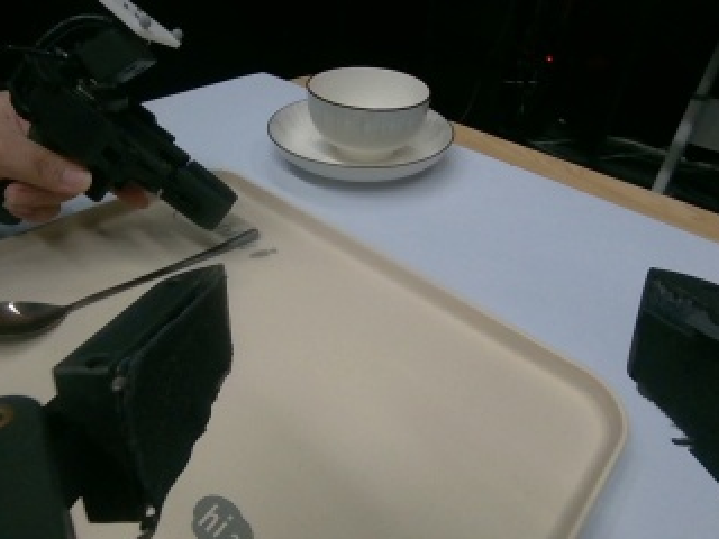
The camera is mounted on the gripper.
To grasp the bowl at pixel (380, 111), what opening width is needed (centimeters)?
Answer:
About 10.1 centimeters
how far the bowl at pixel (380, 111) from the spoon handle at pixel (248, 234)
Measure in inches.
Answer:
About 5.9 inches
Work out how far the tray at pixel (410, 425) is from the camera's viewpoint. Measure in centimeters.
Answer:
About 24.9 centimeters
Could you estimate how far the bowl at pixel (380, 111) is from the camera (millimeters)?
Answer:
About 408 millimeters
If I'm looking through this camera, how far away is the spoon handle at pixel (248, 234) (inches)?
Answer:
About 14.7 inches
